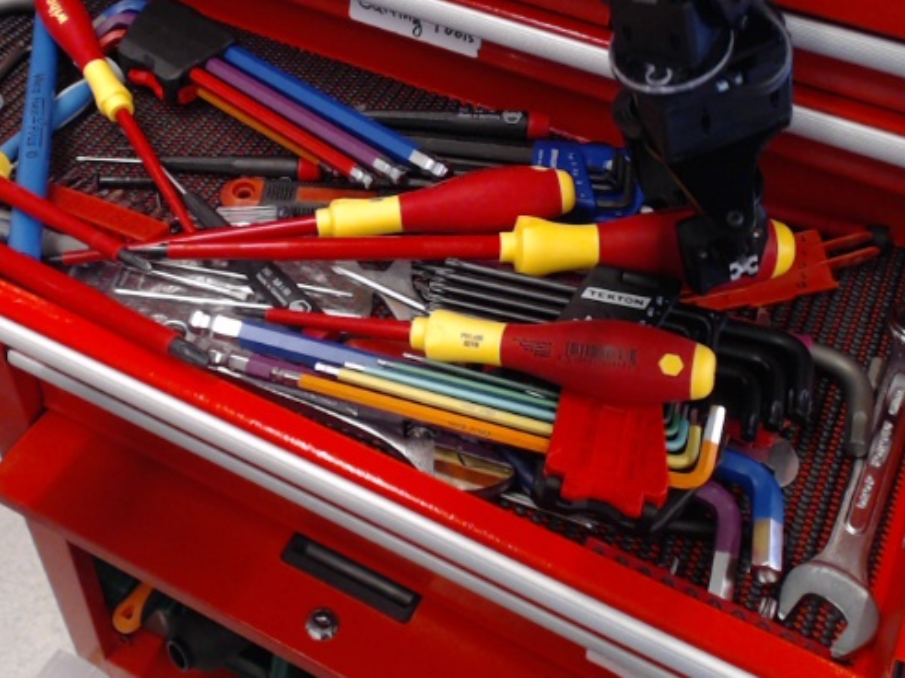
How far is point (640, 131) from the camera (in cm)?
43.9
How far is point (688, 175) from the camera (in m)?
0.388
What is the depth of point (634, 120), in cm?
43.3
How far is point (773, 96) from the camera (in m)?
0.375
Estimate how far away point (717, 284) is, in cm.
43.2
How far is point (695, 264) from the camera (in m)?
0.400
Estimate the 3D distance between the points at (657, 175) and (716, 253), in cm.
7.6
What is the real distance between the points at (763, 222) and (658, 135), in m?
0.047
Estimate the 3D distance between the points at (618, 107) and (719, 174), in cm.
6.1
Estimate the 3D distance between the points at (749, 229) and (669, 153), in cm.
3.8
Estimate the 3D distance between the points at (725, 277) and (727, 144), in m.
0.062
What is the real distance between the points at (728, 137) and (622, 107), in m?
0.054
